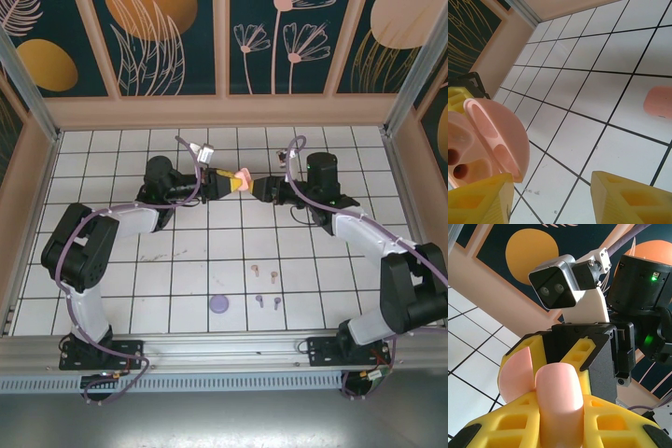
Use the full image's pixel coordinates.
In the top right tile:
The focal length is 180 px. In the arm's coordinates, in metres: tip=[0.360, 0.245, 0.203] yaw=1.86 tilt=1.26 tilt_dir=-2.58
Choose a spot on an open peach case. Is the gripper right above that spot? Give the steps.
Open peach case: at (473, 140)
Going straight down, the gripper lands at: (552, 181)
Offset right in the image ≈ -0.019 m
Offset up in the image ≈ 0.015 m
Image right, in the arm's axes = (cos(yaw), sin(yaw)) = (cos(1.86), sin(1.86)) = (-0.285, 0.958)
Image up, in the arm's axes = (-sin(yaw), cos(yaw)) = (-0.958, -0.285)
Move = offset right × image right + offset up × image up = -0.019 × (-0.285, 0.958) + 0.015 × (-0.958, -0.285) = (-0.009, -0.022) m
Target = tip + move = (0.360, 0.245) + (-0.009, -0.022) = (0.351, 0.223) m
Distance to move = √((-0.009)² + (-0.022)²) = 0.024 m
Lined up (within 0.02 m)? 0.024 ≥ 0.02, so no
